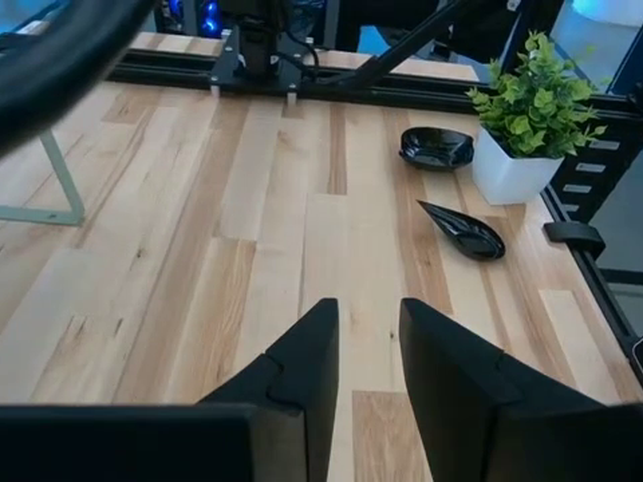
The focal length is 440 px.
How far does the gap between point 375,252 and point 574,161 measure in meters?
0.449

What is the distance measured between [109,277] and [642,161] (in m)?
2.759

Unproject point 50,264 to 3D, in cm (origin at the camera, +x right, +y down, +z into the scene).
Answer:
(-23.2, 2.0, 37.4)

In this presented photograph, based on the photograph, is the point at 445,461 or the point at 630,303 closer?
the point at 445,461

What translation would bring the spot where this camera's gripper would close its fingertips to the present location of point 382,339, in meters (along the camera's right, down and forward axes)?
(0.036, 0.059, 0.237)

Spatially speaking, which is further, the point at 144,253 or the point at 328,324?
the point at 144,253

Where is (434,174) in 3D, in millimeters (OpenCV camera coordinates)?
(136, -79, 517)

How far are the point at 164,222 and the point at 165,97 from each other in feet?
0.838

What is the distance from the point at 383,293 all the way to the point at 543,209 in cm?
23.7

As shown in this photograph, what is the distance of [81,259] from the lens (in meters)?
0.381

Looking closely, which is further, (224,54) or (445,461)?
(224,54)

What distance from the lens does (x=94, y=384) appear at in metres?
0.302

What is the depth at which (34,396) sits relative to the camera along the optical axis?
0.293 metres

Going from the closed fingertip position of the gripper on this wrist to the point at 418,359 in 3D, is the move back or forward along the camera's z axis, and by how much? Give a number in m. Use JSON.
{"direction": "back", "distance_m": 0.020}

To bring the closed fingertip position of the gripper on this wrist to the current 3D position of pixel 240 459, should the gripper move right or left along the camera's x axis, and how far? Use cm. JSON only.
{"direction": "left", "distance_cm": 2.0}

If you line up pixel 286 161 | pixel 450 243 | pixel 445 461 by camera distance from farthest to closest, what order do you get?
pixel 286 161
pixel 450 243
pixel 445 461

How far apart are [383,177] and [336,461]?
31.9cm

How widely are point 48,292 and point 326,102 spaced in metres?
0.424

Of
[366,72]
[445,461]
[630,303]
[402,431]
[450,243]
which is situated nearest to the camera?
[445,461]

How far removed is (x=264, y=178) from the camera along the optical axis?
48.3cm

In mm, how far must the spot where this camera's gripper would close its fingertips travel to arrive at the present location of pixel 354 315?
256

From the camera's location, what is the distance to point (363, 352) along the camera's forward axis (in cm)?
33.6

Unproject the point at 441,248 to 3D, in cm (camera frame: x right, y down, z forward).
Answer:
(11.9, 0.7, 42.6)

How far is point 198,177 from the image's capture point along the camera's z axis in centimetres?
47.6

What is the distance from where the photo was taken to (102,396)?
0.296m

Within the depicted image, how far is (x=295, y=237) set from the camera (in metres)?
0.421

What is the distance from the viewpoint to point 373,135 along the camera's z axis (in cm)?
56.8
